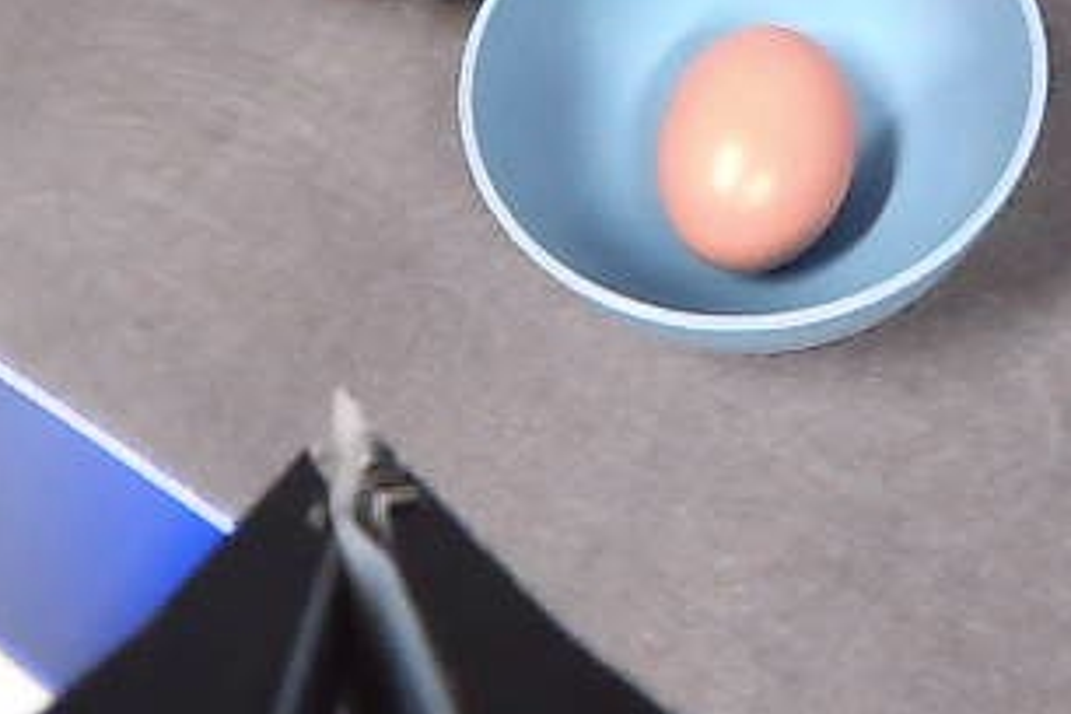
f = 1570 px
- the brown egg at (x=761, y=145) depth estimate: 0.34 m
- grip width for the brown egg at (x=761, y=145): 0.04 m
